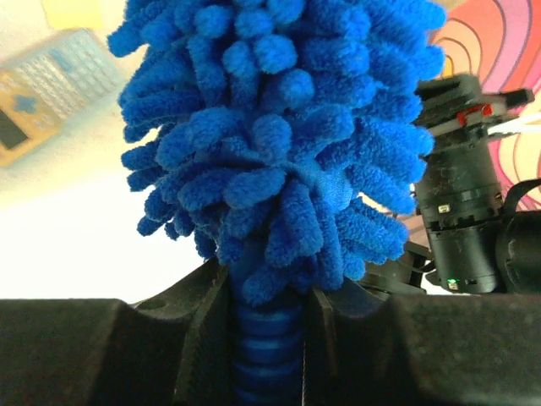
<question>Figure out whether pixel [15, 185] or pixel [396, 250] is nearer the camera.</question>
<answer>The closer one is pixel [396, 250].</answer>
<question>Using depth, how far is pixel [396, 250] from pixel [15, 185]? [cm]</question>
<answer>Close to 38.6 cm.</answer>
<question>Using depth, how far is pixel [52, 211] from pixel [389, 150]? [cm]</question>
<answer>Approximately 37.5 cm.</answer>
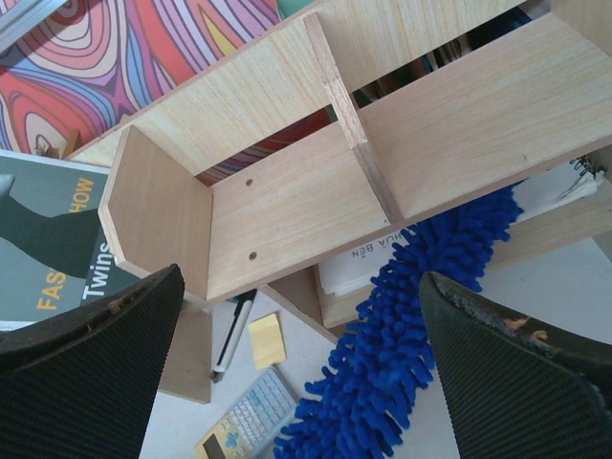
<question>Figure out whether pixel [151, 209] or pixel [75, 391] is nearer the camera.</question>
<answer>The closer one is pixel [75, 391].</answer>
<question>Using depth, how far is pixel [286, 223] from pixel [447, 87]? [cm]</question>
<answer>Close to 18.9 cm.</answer>
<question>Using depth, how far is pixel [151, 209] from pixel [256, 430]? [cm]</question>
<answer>Approximately 34.2 cm.</answer>
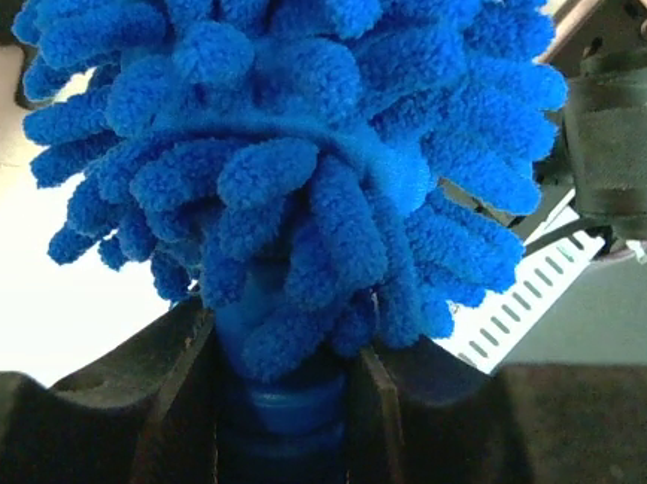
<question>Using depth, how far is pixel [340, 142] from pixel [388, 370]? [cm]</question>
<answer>Close to 3.5 cm.</answer>
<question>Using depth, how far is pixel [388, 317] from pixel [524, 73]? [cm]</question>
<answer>Approximately 4.6 cm.</answer>
